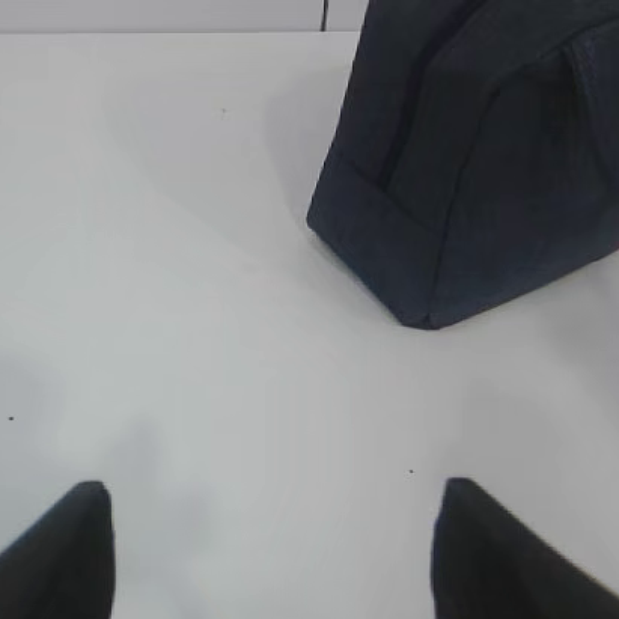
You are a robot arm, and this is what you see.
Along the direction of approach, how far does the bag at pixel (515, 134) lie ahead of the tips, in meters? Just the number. 0.287
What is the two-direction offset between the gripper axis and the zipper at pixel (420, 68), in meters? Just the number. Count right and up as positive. 0.077, 0.068
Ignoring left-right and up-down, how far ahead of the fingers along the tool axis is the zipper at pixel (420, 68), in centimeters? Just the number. 30.1
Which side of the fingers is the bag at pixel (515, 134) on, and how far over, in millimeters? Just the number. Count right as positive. 124
